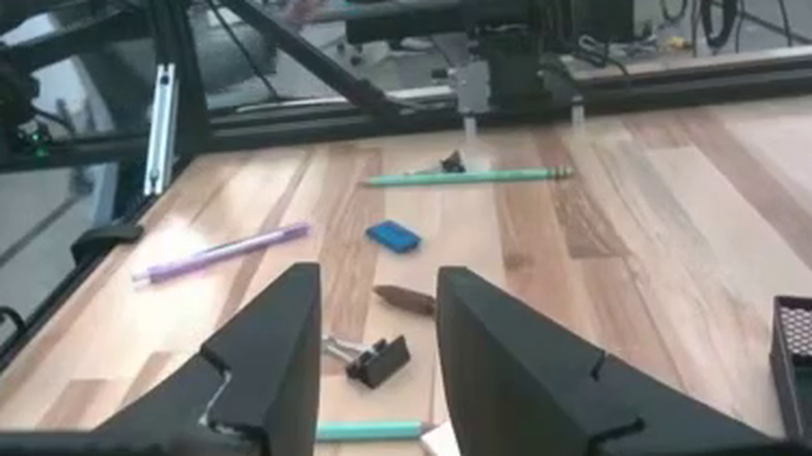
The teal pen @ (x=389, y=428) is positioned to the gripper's right.
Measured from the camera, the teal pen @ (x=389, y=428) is 34.1 centimeters away.
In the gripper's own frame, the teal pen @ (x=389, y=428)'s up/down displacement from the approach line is 18.2 centimeters down.
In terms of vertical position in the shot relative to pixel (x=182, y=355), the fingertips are further up.
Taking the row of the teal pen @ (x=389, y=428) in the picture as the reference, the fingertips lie above it.
